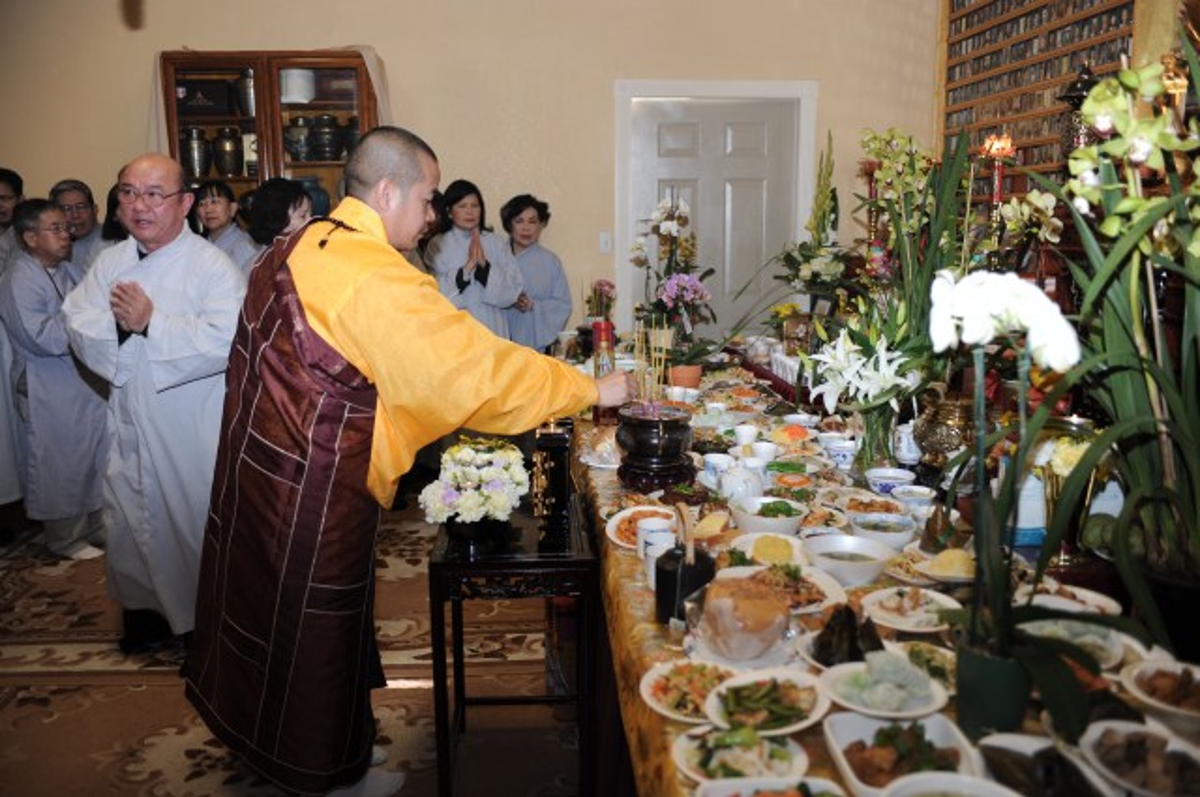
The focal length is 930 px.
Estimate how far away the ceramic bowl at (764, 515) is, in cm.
196.4
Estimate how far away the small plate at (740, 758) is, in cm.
108.9
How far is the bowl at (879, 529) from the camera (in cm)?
190.7
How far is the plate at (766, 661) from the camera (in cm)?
142.2
